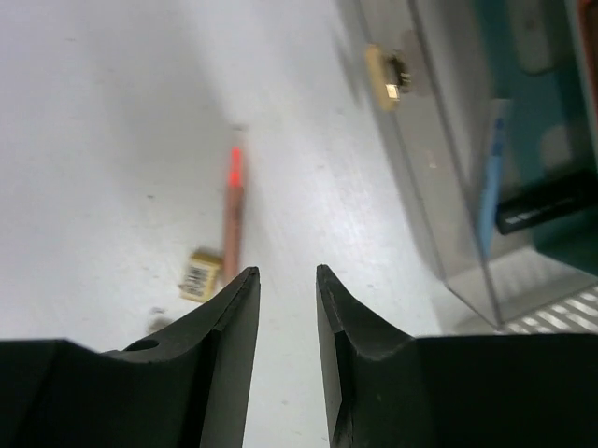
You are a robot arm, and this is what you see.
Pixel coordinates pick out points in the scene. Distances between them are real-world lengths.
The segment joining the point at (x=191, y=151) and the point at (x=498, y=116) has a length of twenty-two centimetres.
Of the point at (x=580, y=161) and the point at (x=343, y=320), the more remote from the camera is the point at (x=580, y=161).
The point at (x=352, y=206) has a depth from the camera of twenty-seven centimetres.
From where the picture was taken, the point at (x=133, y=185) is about twenty-six centimetres away.
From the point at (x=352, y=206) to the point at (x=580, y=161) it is seventeen centimetres.
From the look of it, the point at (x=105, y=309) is twenty-eight centimetres from the camera.
